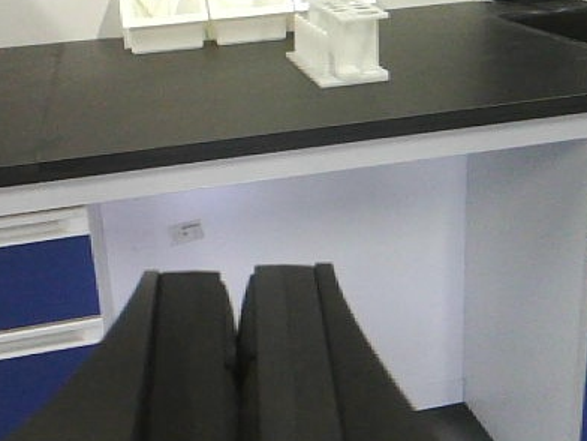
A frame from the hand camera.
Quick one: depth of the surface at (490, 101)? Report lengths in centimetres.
91.9 centimetres
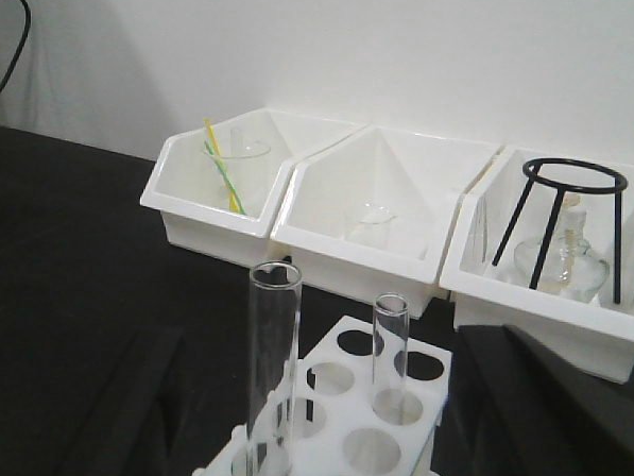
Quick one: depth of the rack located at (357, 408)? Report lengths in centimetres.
24.9 centimetres
